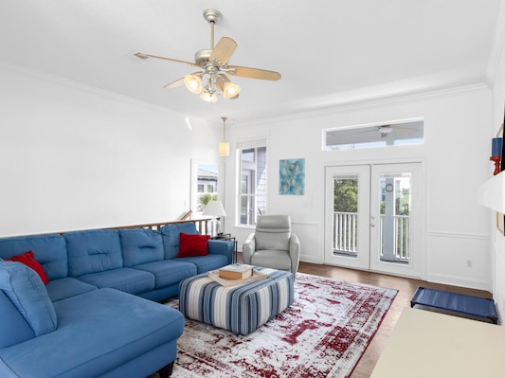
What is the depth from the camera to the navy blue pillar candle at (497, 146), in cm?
254.5
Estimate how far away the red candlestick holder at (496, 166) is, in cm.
249.6
